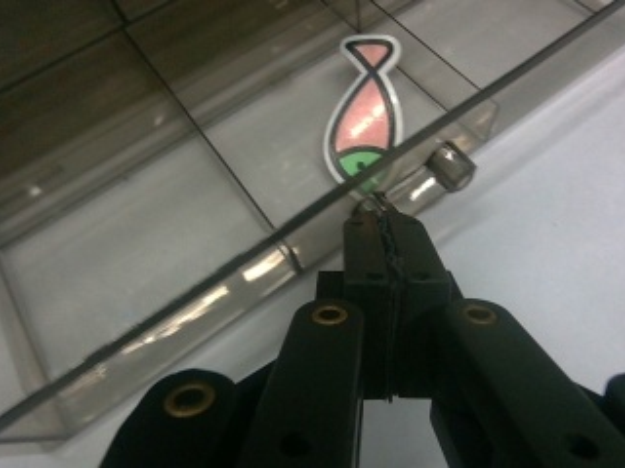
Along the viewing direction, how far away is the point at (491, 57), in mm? 149
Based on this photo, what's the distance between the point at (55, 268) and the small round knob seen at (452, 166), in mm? 122
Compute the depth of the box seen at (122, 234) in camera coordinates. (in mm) 137
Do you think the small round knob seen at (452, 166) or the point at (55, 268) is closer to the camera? small round knob seen at (452, 166)
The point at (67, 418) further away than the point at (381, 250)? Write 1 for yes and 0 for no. 1
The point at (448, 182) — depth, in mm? 112
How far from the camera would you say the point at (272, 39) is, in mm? 164
